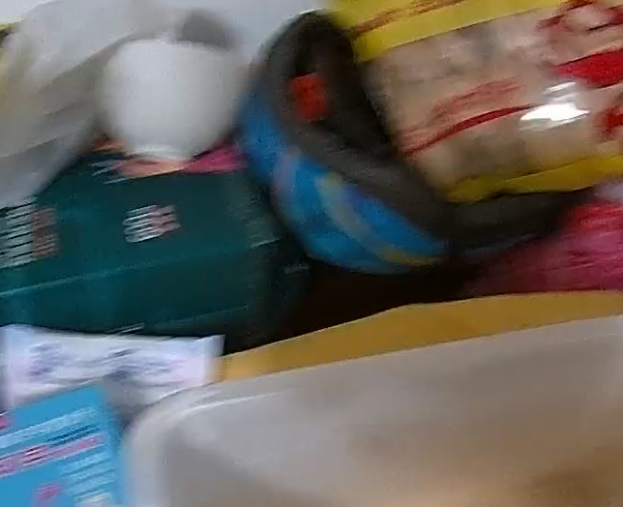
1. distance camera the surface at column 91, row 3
The estimated depth of the surface at column 91, row 3 from the camera is 40.2 cm.
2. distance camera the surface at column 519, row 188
The estimated depth of the surface at column 519, row 188 from the camera is 46.8 cm.
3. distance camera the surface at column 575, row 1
The estimated depth of the surface at column 575, row 1 from the camera is 42.2 cm.
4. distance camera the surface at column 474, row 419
The estimated depth of the surface at column 474, row 419 from the camera is 32.6 cm.
